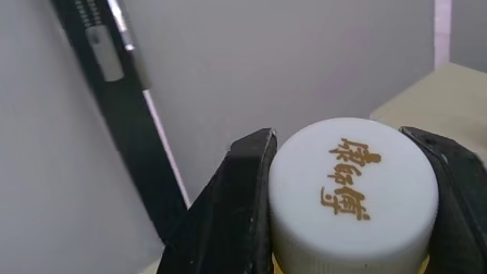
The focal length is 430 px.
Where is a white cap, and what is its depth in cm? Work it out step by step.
Location: (354, 186)
Opposite edges: (271, 211), (436, 211)
Apparent size = 436 - 271 = 165 px
Actual size: about 2.8 cm
Depth = focal length * actual size / apparent size = 430 * 2.8 / 165 = 7.3 cm
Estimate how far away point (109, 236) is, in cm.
63.7
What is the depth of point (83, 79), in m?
0.542
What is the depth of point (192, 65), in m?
0.640
